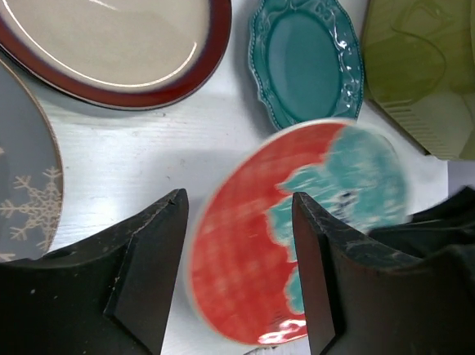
(1) How far left or right should I steer the arm to line up with the grey plate near column 28, row 162? No need to be exact.
Solution: 14 cm to the left
(2) Ignoring left-right and up-down, how far ahead of the fingers along the gripper's pointing direction is the grey plate near column 28, row 162? No need to be exact.
Solution: 5 cm
(3) How far is the small plate near column 244, row 289 from my fingertips? No need to be exact.
Solution: 15 cm
